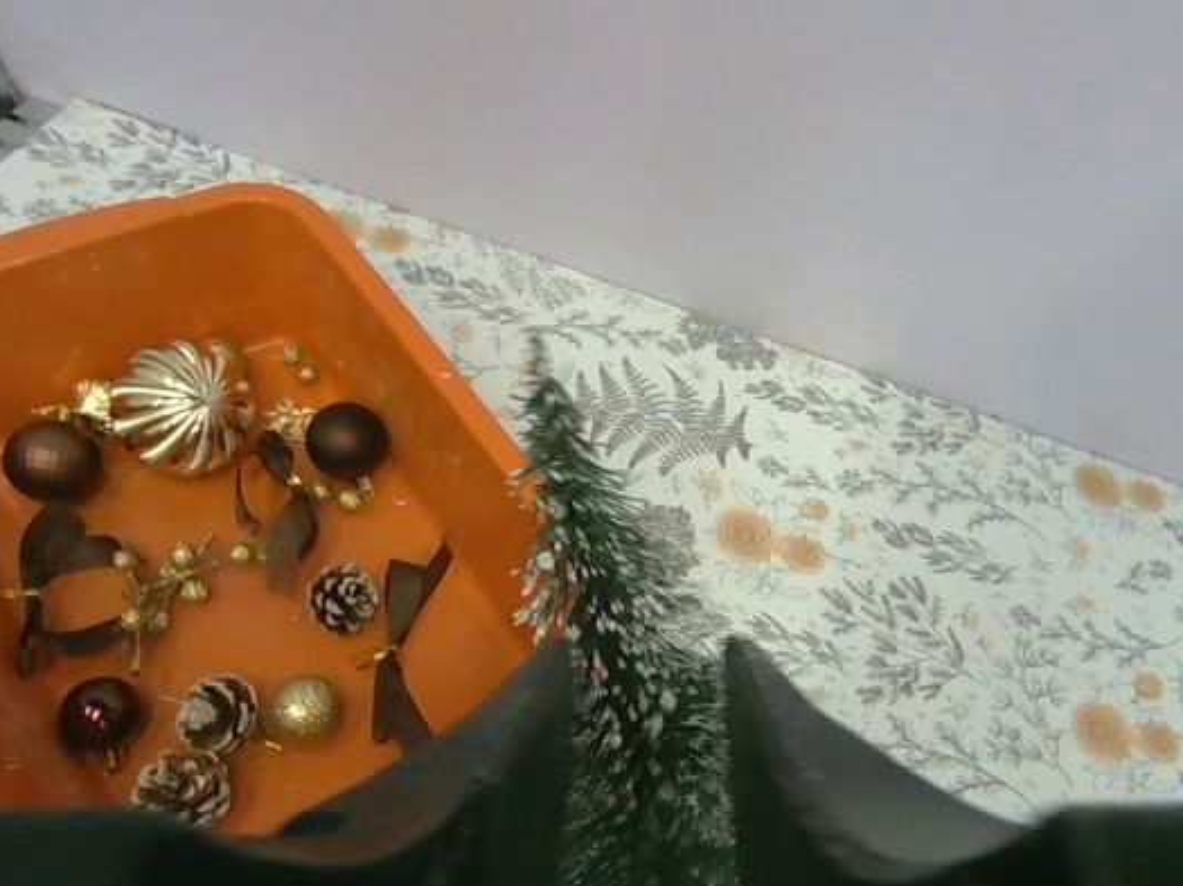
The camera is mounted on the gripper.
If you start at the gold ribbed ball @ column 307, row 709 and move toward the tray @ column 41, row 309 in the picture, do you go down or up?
up
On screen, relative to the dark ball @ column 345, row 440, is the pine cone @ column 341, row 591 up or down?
down
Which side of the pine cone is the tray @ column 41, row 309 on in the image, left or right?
left
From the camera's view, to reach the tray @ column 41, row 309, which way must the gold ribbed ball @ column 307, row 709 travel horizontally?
left
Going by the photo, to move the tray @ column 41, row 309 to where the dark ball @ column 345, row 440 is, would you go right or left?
right
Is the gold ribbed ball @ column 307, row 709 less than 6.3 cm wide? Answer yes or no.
Yes
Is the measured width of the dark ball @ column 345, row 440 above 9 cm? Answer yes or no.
No
